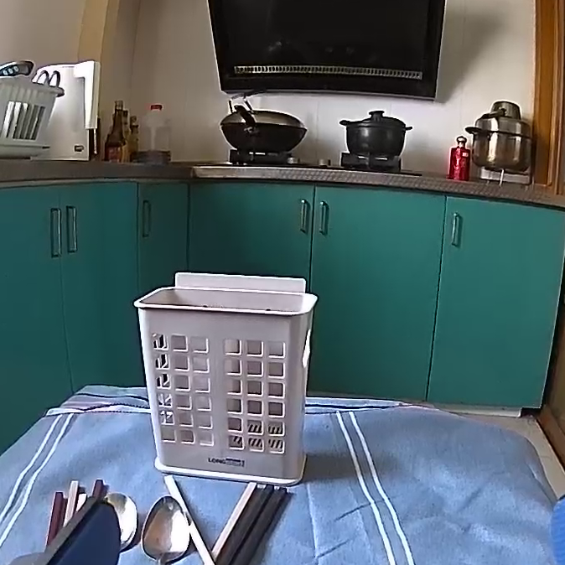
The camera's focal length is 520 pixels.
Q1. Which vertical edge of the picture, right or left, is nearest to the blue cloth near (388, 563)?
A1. Right.

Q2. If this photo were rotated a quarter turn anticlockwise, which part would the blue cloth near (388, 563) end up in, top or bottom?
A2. Top.

